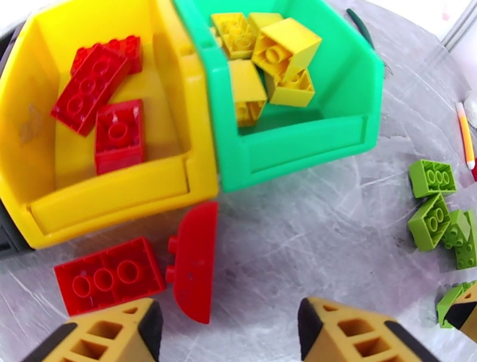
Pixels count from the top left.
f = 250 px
Which way the tipped red brick near 194,262 moves to reach the yellow plastic bin near 118,193, left or right in the image: left.
Sliding the yellow plastic bin near 118,193 over to the tipped red brick near 194,262 would move it in the image in this vertical direction: down.
